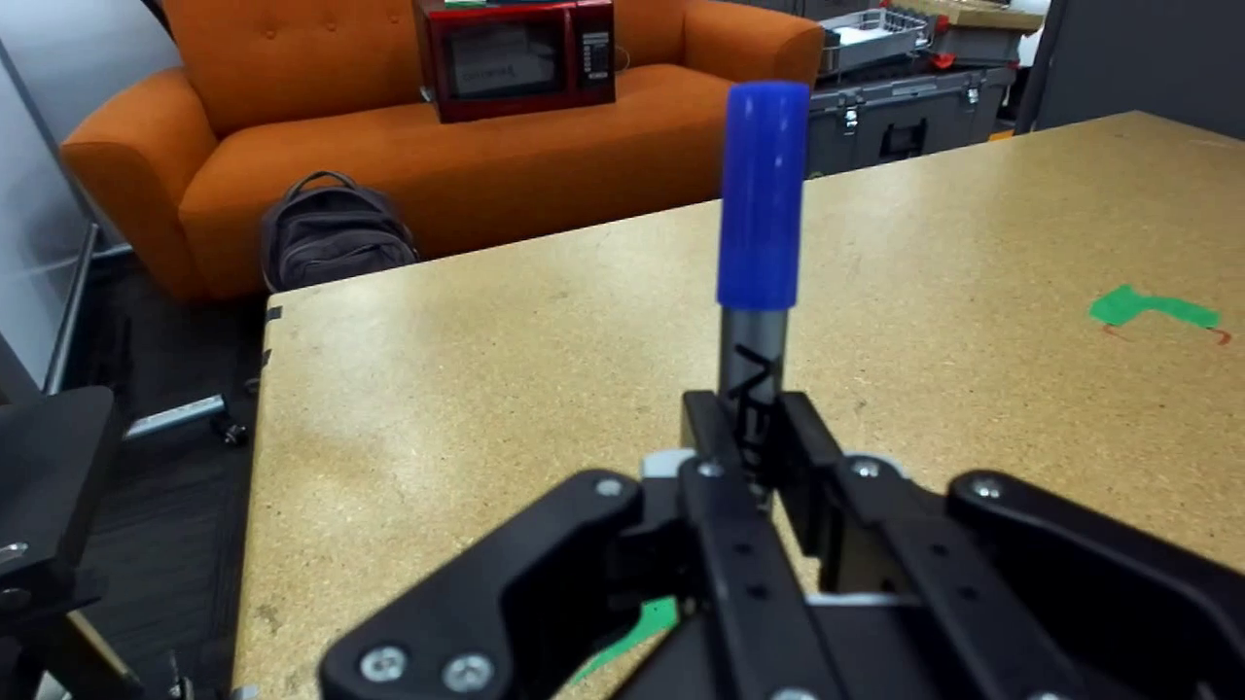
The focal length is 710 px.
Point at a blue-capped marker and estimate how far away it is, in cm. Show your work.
Location: (766, 105)
Opposite edges: (744, 458), (769, 82)
Apparent size = sqrt((769 - 744)^2 + (458 - 82)^2) = 377 px
True size ≈ 7.7 cm
Depth = focal length * true size / apparent size = 710 * 7.7 / 377 = 14.5 cm
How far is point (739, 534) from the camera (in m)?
0.101
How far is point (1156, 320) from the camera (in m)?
0.460
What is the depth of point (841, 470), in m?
0.129
